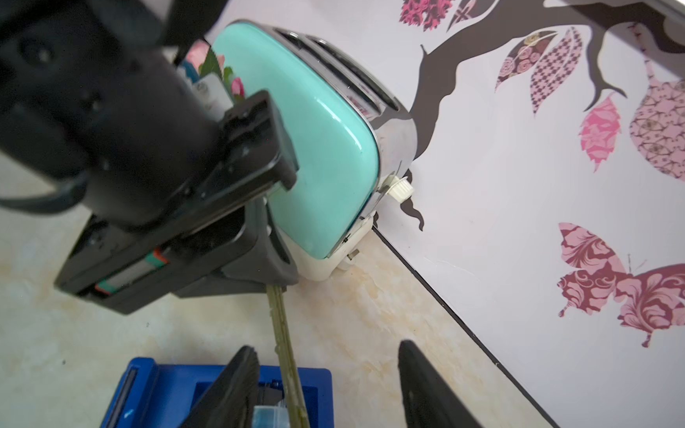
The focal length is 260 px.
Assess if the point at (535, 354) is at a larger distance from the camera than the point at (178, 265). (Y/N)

Y

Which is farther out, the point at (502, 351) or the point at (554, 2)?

point at (502, 351)

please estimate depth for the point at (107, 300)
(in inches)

4.1

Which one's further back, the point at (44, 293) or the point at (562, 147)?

point at (562, 147)

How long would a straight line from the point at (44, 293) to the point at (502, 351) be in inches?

24.6

